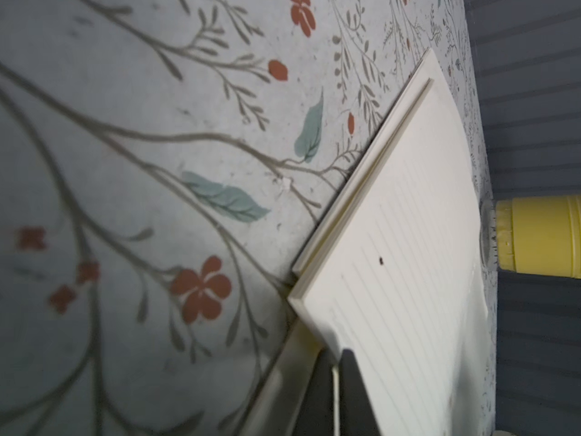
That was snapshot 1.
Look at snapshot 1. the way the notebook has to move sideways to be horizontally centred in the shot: left.
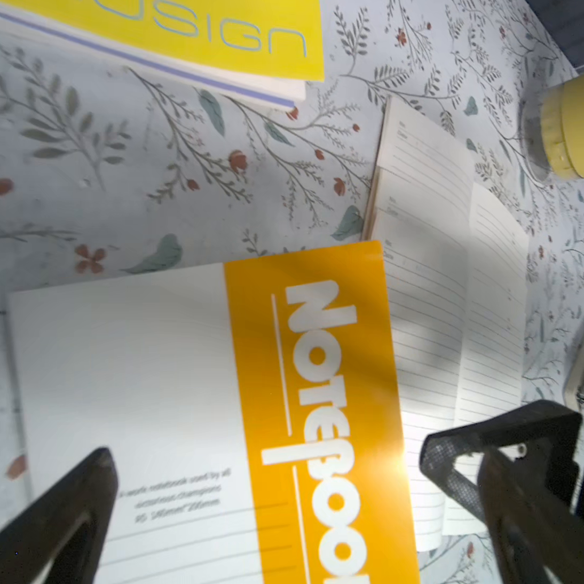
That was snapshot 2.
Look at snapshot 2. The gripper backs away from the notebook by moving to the right.
